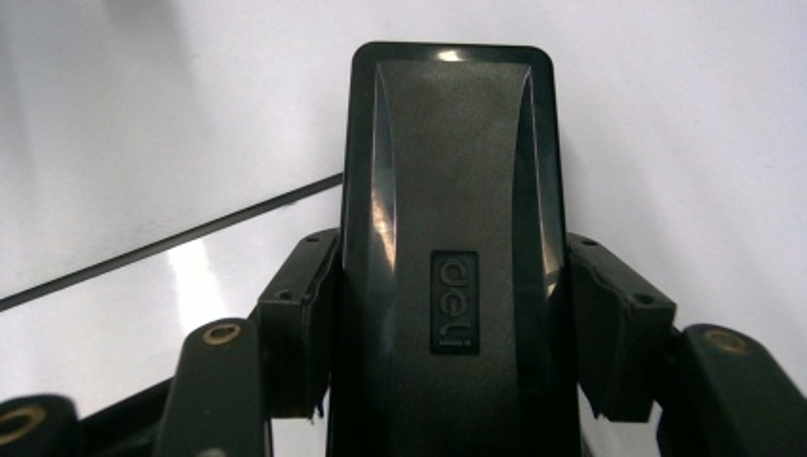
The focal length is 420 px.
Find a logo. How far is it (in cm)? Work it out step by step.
Pixel: (455, 271)
Opposite edges: (454, 252), (454, 353)
Apparent size = 353 − 252 = 101 px
Real size ≈ 1.9 cm
Depth = focal length × real size ÷ apparent size = 420 × 1.9 ÷ 101 = 7.9 cm
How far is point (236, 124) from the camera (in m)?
0.13
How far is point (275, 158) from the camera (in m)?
0.13
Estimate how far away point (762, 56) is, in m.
0.14
